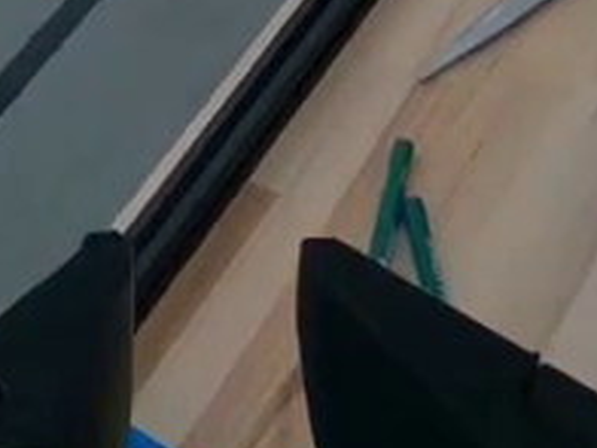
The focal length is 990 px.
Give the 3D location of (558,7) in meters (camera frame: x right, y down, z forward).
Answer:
(0.106, -0.090, 0.422)

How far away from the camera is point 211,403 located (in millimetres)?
360

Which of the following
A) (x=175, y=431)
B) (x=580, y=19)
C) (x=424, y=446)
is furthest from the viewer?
(x=580, y=19)

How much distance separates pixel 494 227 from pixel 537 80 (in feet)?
0.23

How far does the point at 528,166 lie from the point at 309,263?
294mm

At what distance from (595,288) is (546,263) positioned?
0.058 ft

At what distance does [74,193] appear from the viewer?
5.064ft

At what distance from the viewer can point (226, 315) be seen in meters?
0.38

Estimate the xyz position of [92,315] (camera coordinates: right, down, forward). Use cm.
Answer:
(-1.7, 0.8, 8.3)

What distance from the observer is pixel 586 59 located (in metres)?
0.41

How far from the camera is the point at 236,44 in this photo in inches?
64.31

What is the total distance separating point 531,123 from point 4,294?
1.21 meters

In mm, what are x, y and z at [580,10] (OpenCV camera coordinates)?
(114, -88, 419)

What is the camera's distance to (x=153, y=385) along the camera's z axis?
0.37 m

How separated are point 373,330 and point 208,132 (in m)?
0.33

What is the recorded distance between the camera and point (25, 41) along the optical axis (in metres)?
1.77

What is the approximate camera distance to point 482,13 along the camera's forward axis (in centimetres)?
42.7

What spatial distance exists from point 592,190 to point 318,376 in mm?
294

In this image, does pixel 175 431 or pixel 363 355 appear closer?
pixel 363 355

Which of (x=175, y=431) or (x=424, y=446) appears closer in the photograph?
(x=424, y=446)

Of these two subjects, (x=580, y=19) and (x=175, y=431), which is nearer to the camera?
(x=175, y=431)

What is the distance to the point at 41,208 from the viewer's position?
60.73 inches

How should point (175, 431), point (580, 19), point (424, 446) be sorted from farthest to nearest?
point (580, 19), point (175, 431), point (424, 446)
